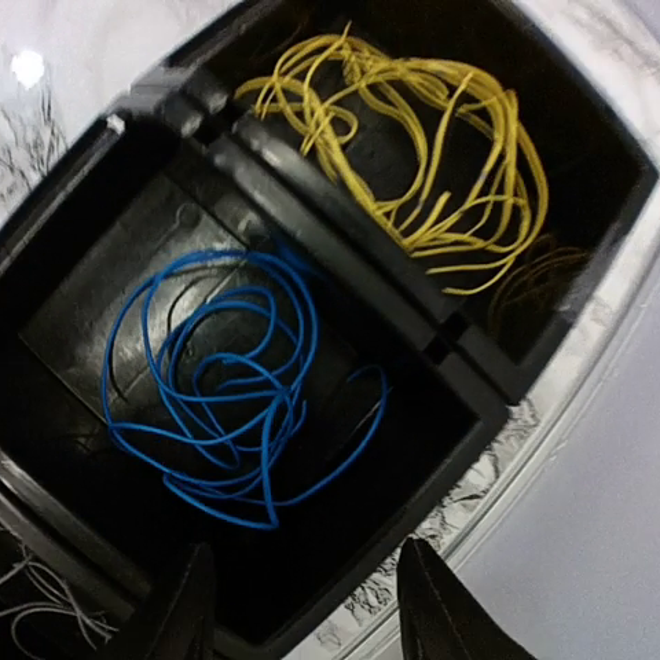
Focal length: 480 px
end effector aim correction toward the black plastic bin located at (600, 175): 0.123 m right, 0.072 m up.
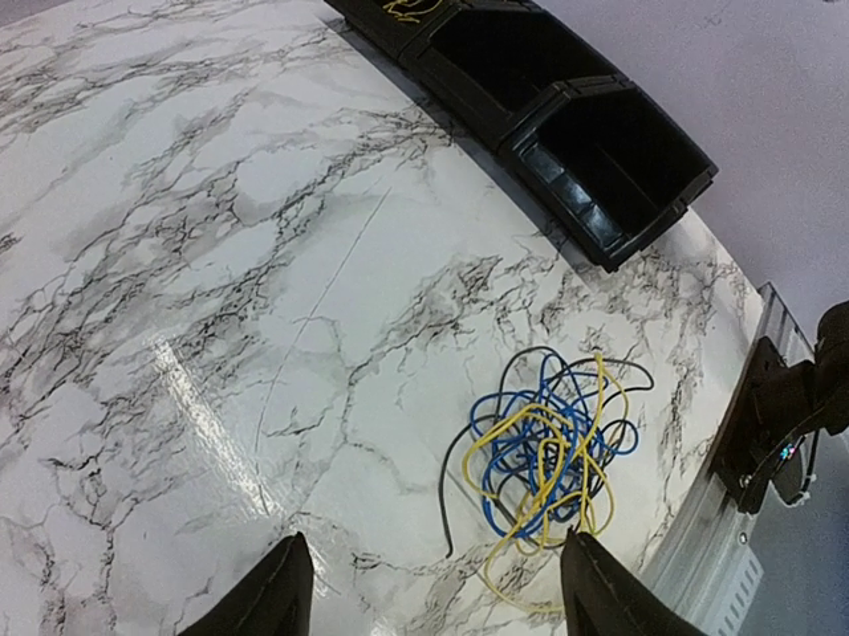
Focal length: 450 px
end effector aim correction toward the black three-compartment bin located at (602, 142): 0.168 m right, 0.088 m up.
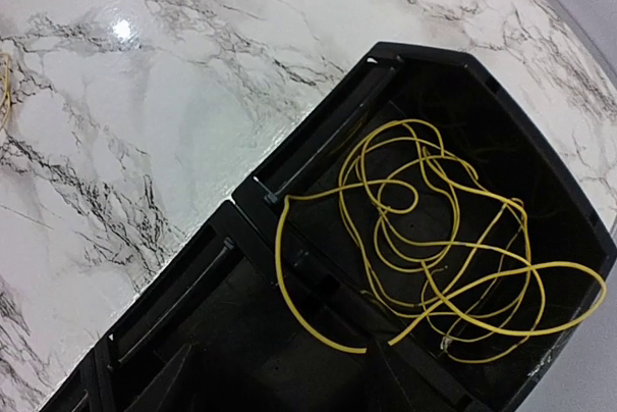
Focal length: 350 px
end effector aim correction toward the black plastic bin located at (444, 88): 0.078 m right, 0.061 m up.
